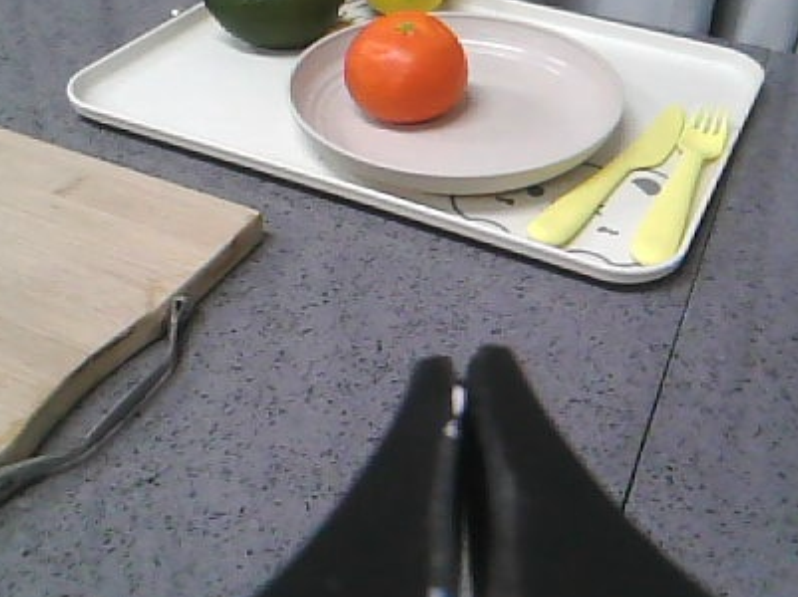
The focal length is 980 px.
Q1. How wide should I open the fingers to get around the orange at pixel 404,62 (m)?
A1. Around 0.070 m, I'd say.

Q2. What's the distance from my viewpoint to the orange at pixel 404,62 (m)?
A2. Estimated at 0.548 m.

Q3. At what distance from the camera does the plate at pixel 540,106 appear (m)?
A3. The depth is 0.609 m.

